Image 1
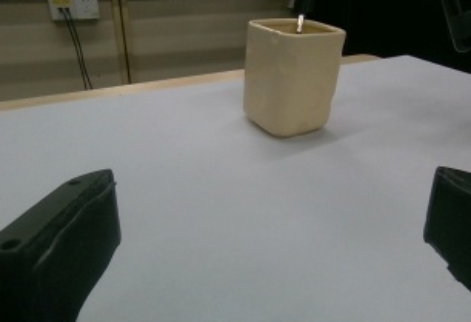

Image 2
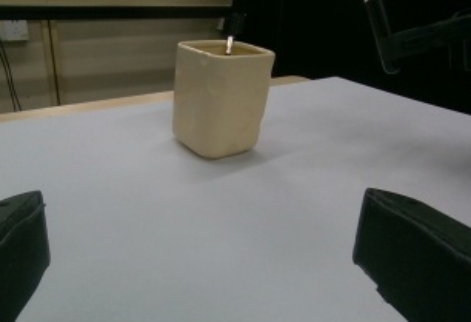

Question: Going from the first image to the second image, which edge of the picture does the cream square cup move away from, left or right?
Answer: right

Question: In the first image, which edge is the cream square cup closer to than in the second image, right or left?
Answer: right

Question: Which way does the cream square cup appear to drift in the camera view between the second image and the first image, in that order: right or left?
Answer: right

